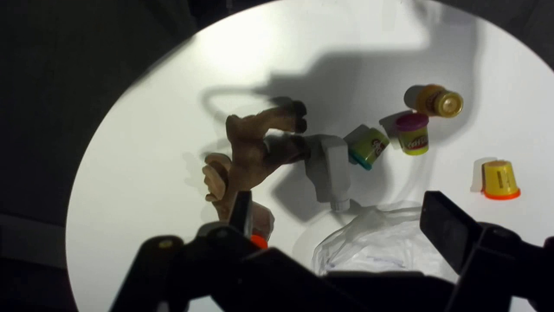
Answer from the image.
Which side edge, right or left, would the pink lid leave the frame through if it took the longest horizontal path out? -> left
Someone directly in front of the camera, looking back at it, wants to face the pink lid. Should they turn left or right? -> left
